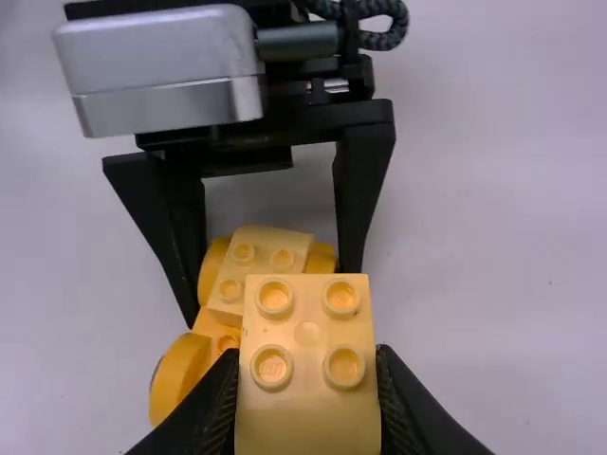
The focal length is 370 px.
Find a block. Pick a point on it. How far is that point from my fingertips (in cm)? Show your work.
Where the fingertips would meet: pixel (307, 368), depth ≈ 9.5 cm
Block: pixel (308, 378), depth ≈ 8.5 cm
Forward = object depth - fingertip depth = 8.5 - 9.5 = -1.0 cm
Right of the fingertips ≈ 0.0 cm
Down from the fingertips ≈ -0.1 cm
Total distance = sqrt(forward^2 + right^2 + down^2) = sqrt((-1.0)^2 + 0.0^2 + (-0.1)^2) = 1.0 cm
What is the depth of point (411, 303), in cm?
17.7
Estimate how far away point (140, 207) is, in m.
0.144
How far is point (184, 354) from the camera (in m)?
0.130
